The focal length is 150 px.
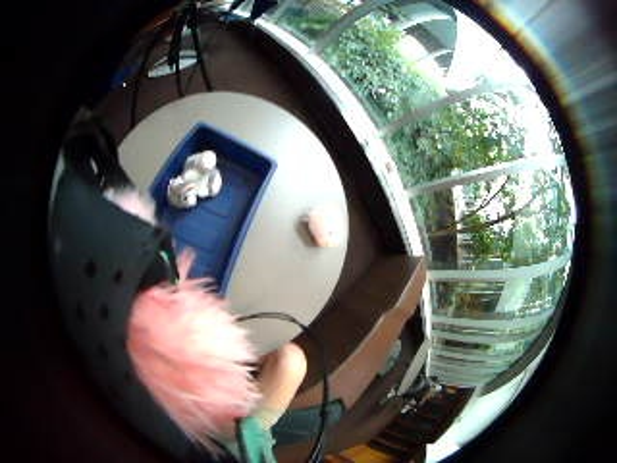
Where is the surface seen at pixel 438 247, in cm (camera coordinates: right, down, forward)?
(152.8, 30.2, 140.3)

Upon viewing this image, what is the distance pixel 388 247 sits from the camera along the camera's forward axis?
147.8cm

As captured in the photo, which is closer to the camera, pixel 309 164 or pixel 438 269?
pixel 309 164

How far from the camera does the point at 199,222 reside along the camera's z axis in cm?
31.5

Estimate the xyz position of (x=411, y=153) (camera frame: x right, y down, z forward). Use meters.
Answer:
(0.961, -0.682, 1.159)

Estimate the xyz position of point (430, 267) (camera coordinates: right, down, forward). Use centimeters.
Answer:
(160.9, 60.3, 158.9)

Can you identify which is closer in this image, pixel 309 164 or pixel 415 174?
pixel 309 164

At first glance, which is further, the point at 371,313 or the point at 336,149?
the point at 336,149

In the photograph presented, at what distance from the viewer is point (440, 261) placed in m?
1.452

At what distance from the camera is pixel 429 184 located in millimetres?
1133

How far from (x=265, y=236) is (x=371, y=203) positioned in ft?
3.963

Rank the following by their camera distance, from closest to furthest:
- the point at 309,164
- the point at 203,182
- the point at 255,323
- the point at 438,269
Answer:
the point at 203,182
the point at 255,323
the point at 309,164
the point at 438,269

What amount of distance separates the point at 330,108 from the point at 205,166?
4.238ft

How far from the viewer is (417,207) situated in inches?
53.61

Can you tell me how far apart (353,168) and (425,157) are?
0.713 meters

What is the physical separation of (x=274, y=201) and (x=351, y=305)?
0.950m

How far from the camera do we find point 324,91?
0.982m

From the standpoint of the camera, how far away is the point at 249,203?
1.156 ft

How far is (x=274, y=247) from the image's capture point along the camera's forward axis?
0.426 m

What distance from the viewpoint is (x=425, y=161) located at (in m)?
1.093

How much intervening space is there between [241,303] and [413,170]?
168.3 cm

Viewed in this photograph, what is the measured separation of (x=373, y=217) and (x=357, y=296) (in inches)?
31.43

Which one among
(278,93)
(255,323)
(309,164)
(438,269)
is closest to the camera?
(255,323)
